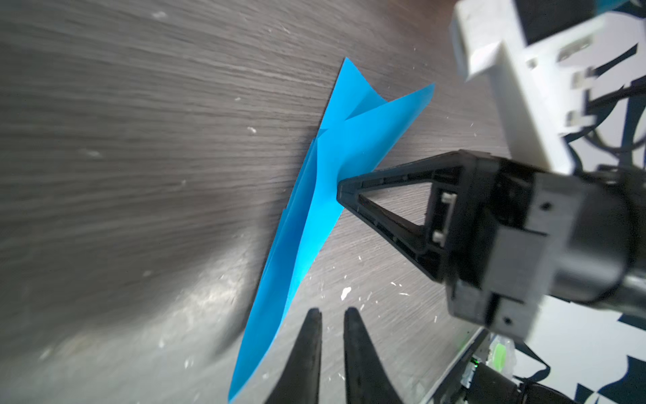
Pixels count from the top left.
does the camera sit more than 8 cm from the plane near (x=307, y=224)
yes
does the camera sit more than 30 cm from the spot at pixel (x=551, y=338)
yes
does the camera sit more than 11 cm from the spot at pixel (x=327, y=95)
yes
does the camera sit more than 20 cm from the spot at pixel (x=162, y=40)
no
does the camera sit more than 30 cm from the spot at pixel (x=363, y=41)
no
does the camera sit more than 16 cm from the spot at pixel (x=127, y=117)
no
